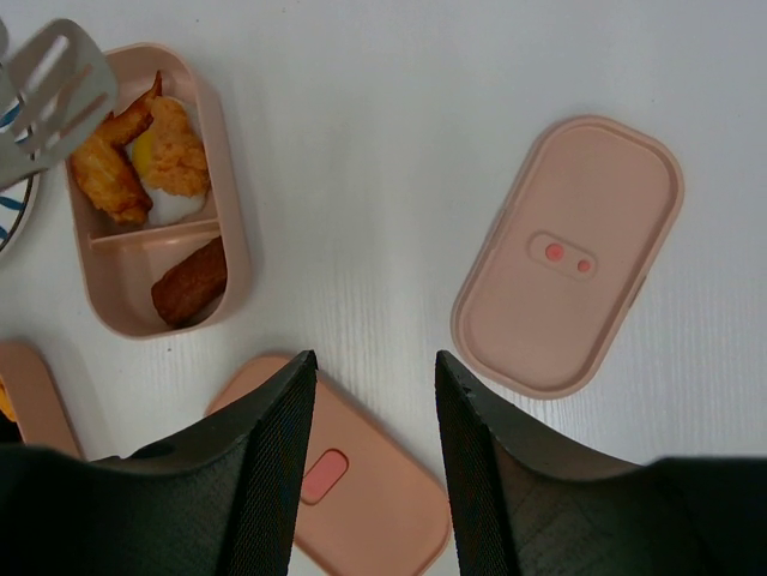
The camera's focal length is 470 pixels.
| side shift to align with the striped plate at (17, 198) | 27 centimeters left. |
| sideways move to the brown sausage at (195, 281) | 12 centimeters left. |
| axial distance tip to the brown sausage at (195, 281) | 13 centimeters. |
